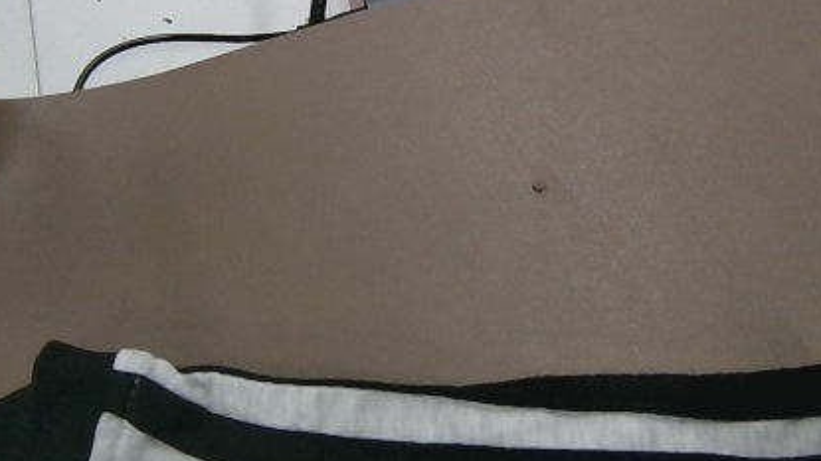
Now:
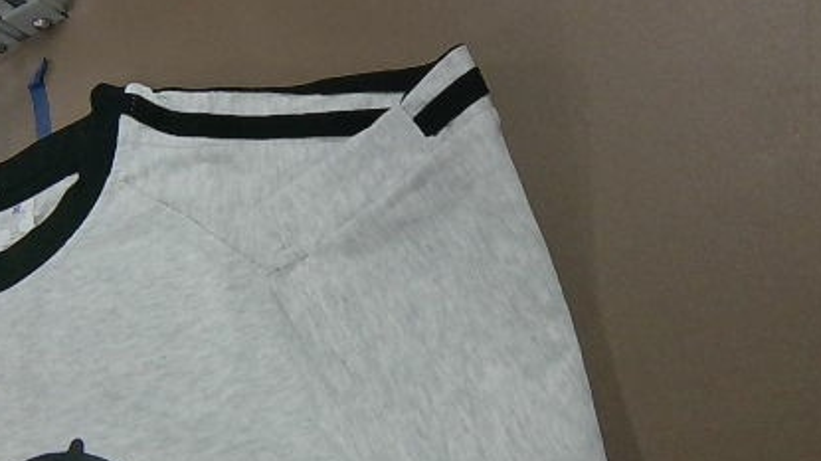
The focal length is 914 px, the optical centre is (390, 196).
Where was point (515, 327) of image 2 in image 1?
out of view
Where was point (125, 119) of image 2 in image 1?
[112, 424]
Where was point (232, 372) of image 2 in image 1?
out of view
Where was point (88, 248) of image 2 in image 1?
out of view
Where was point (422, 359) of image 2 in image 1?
out of view
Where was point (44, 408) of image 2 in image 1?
out of view
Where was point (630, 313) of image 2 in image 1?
out of view
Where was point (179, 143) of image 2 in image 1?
out of view
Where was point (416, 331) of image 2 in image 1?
out of view
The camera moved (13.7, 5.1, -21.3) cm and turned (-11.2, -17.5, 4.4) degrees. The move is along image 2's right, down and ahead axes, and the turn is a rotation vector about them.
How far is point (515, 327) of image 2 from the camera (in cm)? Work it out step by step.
In image 1: out of view, so can't triangulate
Estimated depth ≈ 34.4 cm
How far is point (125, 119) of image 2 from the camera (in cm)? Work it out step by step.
In image 1: (112, 424)
Lens distortion: small
Without the rotation = (112, 424) rotated by (11.2, 17.5, -4.4) degrees = (414, 243)
Shift in x = 414 − 125 = 289 px
Pixels from centre = 414 − 390 = 24 px
Depth = (focal length × move right − pixels from centre × move ahead) / shift = (914 × 13.7 − 24 × (-21.3)) / 289 = (12521.8 − (-511.2)) / 289 = 13033 / 289 = 45.1 cm
